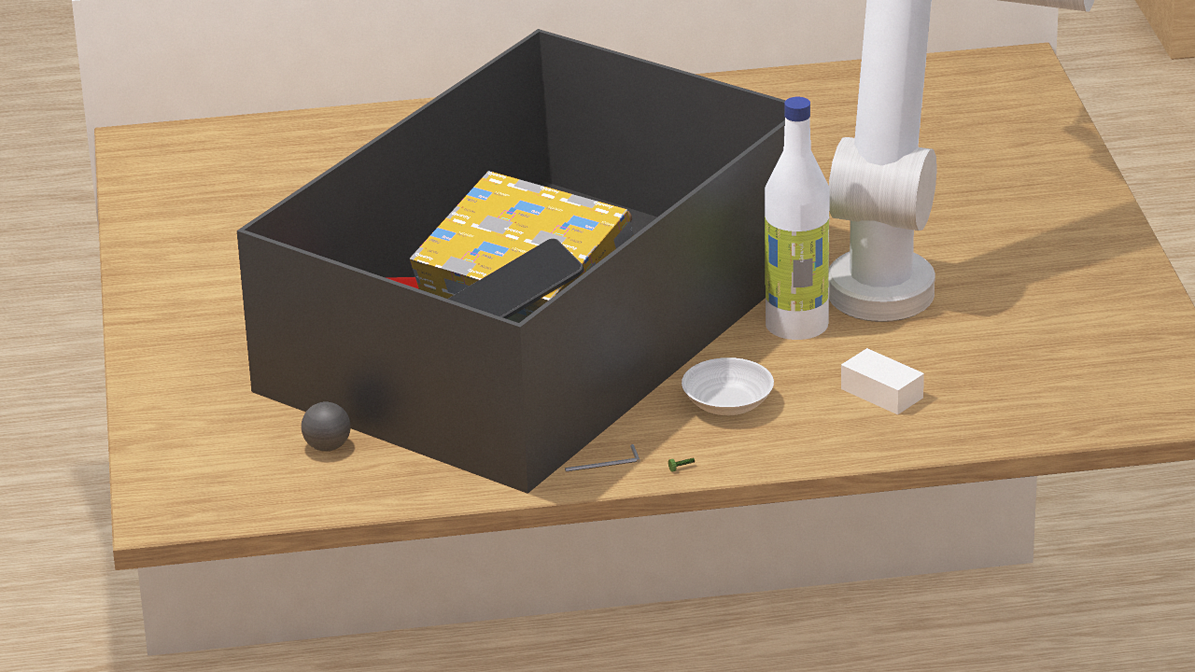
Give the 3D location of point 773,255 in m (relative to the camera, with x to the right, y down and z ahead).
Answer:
(0.209, -0.096, 4.231)

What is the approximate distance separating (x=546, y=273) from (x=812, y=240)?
346 millimetres

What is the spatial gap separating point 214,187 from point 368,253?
1.293ft

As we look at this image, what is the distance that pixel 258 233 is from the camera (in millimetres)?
4121

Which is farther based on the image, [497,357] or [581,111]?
[581,111]

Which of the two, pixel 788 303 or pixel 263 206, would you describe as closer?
pixel 788 303

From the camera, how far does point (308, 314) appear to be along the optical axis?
408.9 cm

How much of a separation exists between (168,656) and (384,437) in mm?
1247

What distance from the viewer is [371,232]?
431.5 cm

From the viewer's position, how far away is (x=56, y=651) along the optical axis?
5259mm

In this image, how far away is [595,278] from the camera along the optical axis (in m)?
4.004

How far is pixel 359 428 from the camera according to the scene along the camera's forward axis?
13.544ft

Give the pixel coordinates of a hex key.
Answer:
(607, 463)

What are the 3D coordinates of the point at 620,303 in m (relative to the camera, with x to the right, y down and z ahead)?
(0.026, -0.037, 4.067)

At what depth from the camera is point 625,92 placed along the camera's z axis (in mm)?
4467

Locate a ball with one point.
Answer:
(326,427)

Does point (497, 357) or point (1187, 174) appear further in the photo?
point (1187, 174)

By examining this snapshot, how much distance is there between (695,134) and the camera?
4.431 metres

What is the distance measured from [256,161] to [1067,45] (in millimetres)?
2549
